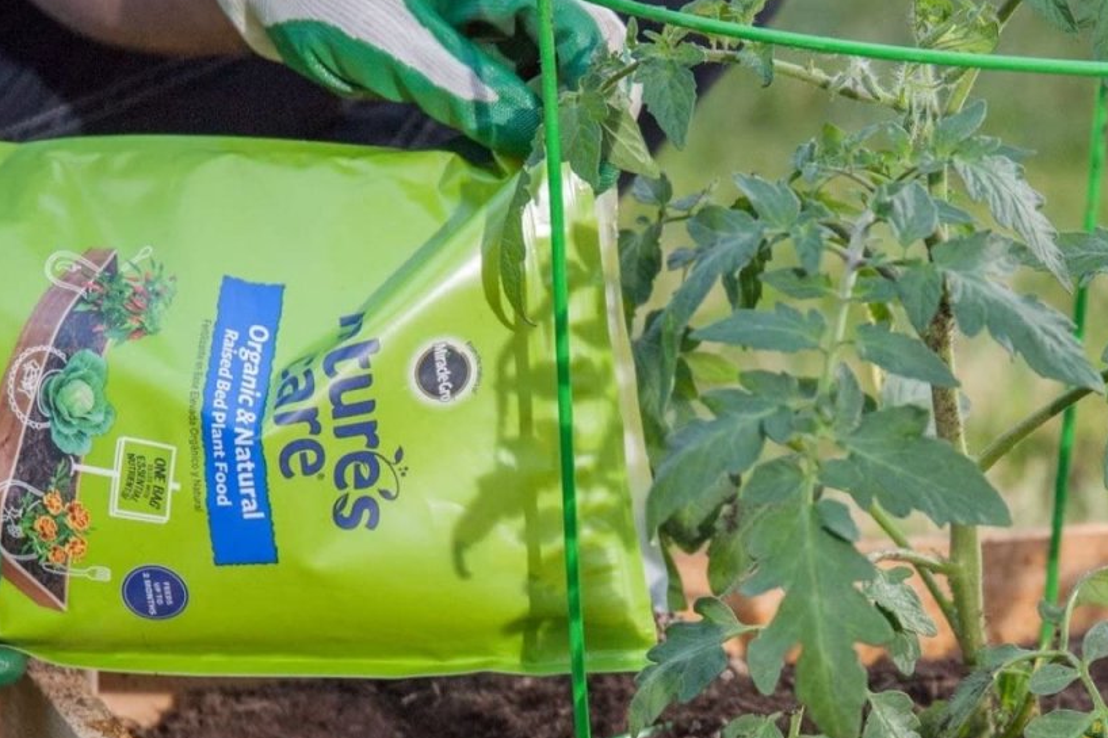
Question: From where this photo was taken, how far away is the bag label at (x=241, y=423)?
Answer: I'd say 1.32 metres.

Question: Of the two, the white and green glove at (x=396, y=2) and the green leaf at (x=816, y=616), which one is farther back?
Answer: The white and green glove.

Question: Say how far the green fertilizer bag at (x=252, y=406) is from the white and green glove at (x=396, y=2).
Answer: roughly 0.22 metres

Question: Estimate depth: the green fertilizer bag at (x=252, y=406).
Answer: Its depth is about 1.33 metres.

Question: Is point (x=478, y=294) less than 1 metre from the camera? (Y/N)
Answer: N

Question: Give the 3D distance separating the green leaf at (x=816, y=616) and the bag label at (x=241, y=423).
Answer: Roughly 0.34 metres.

Question: At what distance from the camera does point (x=50, y=228) appear?
Answer: 1.37 metres.

